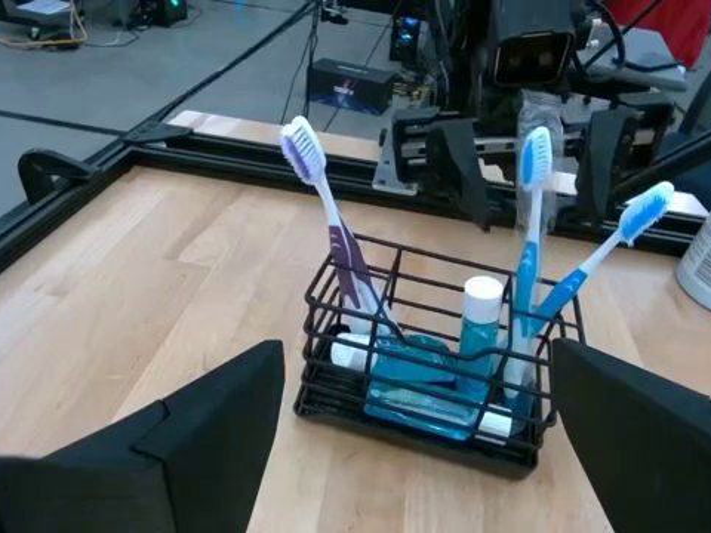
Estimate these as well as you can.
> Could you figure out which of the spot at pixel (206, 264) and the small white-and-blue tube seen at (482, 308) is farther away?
spot at pixel (206, 264)
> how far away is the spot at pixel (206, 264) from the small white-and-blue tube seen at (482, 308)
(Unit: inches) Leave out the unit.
10.3
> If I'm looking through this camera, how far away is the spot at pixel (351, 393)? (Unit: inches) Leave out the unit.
12.0
